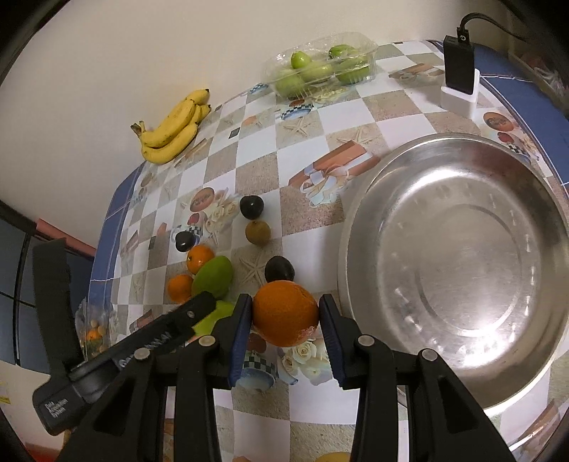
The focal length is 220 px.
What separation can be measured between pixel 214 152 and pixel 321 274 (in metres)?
0.279

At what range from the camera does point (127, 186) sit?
55.8cm

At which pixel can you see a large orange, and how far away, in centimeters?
[286, 312], 10.8 centimeters

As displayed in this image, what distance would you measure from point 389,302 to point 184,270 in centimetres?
25.2

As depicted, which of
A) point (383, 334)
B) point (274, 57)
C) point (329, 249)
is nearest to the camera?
point (383, 334)

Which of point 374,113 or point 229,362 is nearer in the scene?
point 229,362

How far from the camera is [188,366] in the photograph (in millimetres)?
62

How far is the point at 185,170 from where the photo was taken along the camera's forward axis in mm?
366

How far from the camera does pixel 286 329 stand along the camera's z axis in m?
0.107

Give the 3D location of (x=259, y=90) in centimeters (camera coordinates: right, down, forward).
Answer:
(-5.0, -32.1, 36.9)

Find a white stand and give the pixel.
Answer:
(457, 102)

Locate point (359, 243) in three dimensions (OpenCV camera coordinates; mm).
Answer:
(58, 0, 161)

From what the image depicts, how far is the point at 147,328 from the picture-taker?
0.107 metres

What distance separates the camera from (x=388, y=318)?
148 mm

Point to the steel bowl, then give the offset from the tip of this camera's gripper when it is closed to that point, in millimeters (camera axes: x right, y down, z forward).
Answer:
(458,270), offset (142, -16, 6)

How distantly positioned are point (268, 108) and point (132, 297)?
42.0 centimetres

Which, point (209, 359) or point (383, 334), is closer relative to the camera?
point (209, 359)

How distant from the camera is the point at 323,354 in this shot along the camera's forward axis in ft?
0.540

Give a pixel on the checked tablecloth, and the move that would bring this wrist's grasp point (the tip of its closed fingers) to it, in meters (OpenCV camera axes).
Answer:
[256, 117], offset (-0.048, -0.253, 0.196)

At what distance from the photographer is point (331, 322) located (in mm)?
94

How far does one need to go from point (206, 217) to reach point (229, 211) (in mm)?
43
